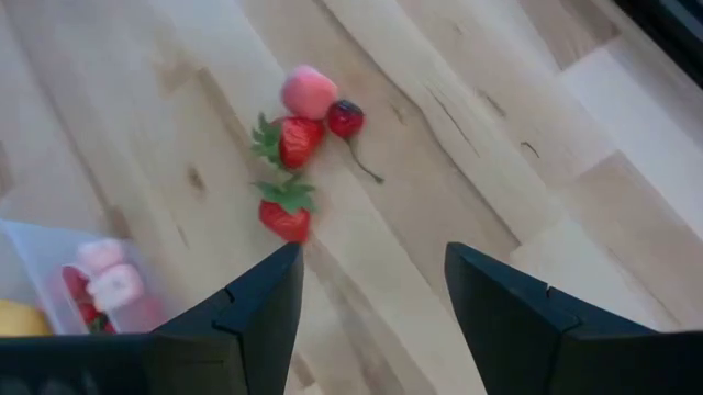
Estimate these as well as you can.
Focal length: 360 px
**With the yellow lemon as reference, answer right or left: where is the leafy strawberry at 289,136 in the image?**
right

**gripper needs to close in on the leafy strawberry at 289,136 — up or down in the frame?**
up

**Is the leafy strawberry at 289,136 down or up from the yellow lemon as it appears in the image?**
up

